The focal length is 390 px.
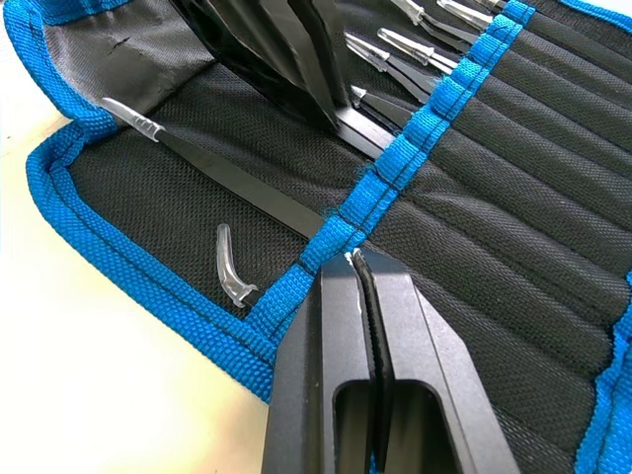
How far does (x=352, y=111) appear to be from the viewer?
0.134 metres

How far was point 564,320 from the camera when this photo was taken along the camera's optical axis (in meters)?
0.110

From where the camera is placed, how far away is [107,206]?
114 millimetres

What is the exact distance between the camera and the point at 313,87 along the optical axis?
0.389ft

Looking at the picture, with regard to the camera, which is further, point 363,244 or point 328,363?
point 363,244

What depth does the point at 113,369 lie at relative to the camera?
3.94 inches

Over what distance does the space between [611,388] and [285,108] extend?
126mm

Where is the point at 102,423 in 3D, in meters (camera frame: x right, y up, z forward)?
(-0.053, -0.046, 0.094)

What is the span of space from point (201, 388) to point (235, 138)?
0.075 metres

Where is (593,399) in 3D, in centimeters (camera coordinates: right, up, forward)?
(7.2, -4.3, 9.9)

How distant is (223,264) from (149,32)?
104 millimetres

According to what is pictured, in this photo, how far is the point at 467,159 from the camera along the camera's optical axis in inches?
5.15

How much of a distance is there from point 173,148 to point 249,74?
3.4cm

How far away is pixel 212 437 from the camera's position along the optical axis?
93 mm

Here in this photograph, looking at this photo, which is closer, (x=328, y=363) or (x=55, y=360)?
(x=328, y=363)

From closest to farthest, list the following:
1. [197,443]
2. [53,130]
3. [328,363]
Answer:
[328,363] → [197,443] → [53,130]

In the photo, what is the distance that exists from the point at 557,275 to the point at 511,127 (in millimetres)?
61

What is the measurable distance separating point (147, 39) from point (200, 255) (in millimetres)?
92

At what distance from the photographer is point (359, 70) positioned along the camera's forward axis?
15.1 centimetres

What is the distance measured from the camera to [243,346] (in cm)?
9.5

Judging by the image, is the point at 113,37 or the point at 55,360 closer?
the point at 55,360

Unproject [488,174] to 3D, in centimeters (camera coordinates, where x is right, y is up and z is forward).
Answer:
(5.8, 2.0, 12.9)

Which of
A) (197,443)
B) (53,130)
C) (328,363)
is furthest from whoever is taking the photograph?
(53,130)
